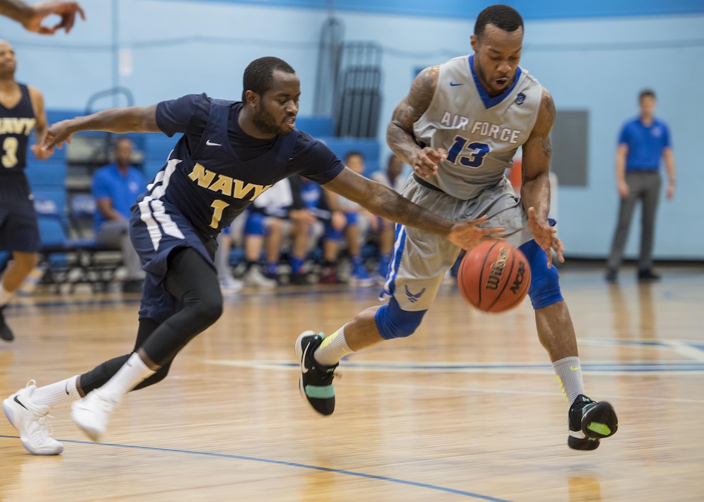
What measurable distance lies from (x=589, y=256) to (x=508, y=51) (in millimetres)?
24250

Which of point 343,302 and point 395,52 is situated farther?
point 395,52

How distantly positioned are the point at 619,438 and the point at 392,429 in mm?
1000

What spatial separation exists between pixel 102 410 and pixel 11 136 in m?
7.45

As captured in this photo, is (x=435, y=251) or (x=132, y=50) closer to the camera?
(x=435, y=251)

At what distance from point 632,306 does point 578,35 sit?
13193 mm

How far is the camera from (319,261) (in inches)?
997

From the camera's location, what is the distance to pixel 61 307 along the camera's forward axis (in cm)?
1928

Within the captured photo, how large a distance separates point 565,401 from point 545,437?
1.52 m

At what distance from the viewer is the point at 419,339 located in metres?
14.9

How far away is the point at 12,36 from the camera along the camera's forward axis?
85.6 ft

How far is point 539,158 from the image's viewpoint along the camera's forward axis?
831 cm

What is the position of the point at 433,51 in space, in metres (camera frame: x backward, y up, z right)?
(-32.91, 3.25, 1.34)

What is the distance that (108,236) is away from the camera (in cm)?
2108

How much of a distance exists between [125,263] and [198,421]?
12.8 m

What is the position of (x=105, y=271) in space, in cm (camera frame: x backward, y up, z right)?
(-2387, -25, -292)

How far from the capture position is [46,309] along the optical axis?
1887cm

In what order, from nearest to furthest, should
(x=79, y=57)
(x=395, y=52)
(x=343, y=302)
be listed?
(x=343, y=302)
(x=79, y=57)
(x=395, y=52)

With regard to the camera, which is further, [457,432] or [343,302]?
[343,302]

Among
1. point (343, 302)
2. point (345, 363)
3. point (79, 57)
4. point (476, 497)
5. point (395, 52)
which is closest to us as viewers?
point (476, 497)

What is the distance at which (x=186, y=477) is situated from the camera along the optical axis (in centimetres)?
694

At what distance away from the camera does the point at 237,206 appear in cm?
797

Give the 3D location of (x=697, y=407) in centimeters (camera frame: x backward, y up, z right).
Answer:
(-948, -74, 162)
